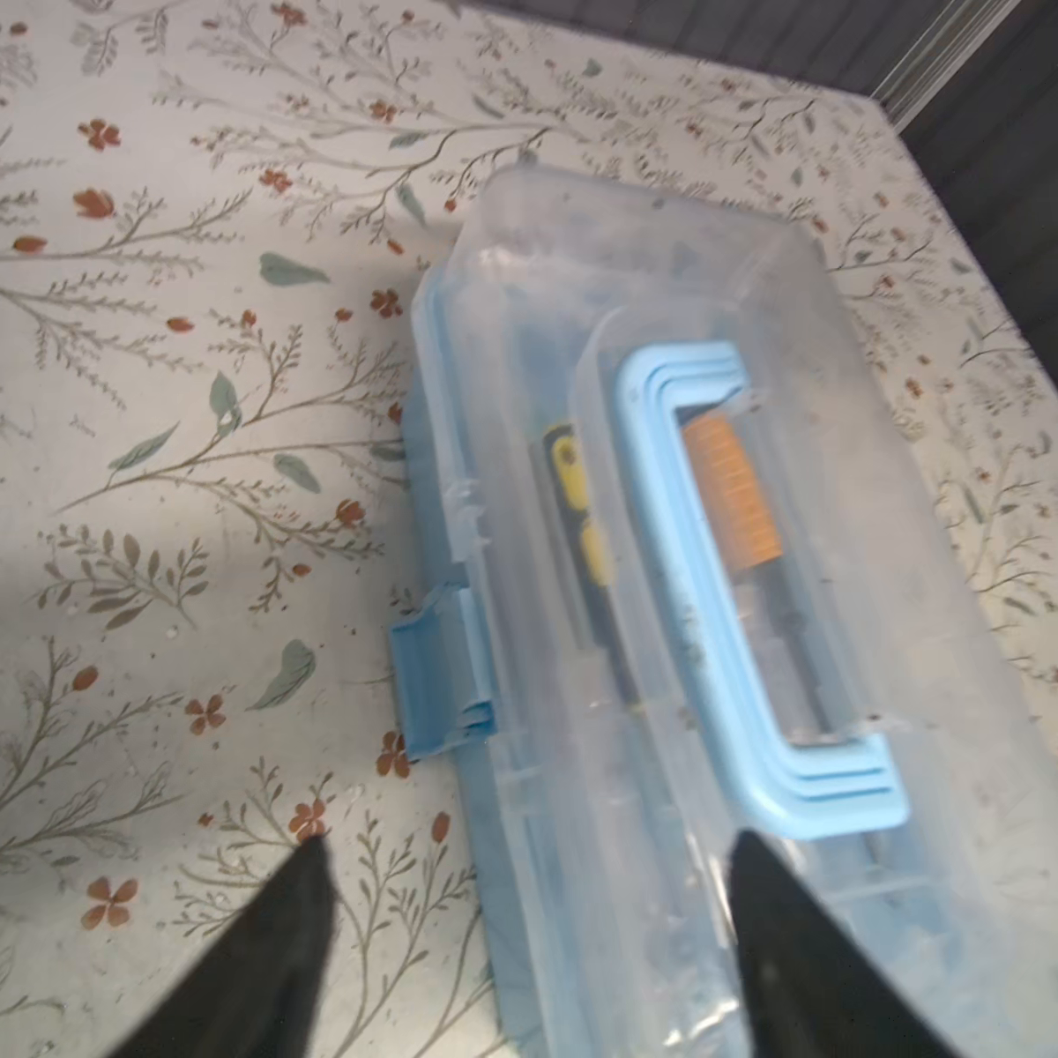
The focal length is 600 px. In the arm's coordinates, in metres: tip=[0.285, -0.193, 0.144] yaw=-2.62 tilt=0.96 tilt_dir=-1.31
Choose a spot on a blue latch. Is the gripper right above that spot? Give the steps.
Blue latch: pixel (448, 619)
Where the gripper would land: (386, 855)
Error right in the picture ~ 0.001 m
Error up in the picture ~ 0.060 m
Picture right, in the arm's axes = (cos(yaw), sin(yaw)) = (cos(-2.62), sin(-2.62)) = (-0.867, -0.498)
Picture up, in the arm's axes = (-sin(yaw), cos(yaw)) = (0.498, -0.867)
Move = error right * picture right + error up * picture up = 0.001 * (-0.867, -0.498) + 0.060 * (0.498, -0.867) = (0.029, -0.053) m
New position = tip + move = (0.285, -0.193) + (0.029, -0.053) = (0.314, -0.246) m
Distance to move = sqrt(0.029**2 + (-0.053)**2) = 0.060 m
Lined up (within 0.02 m)? 0.060 >= 0.02, so no
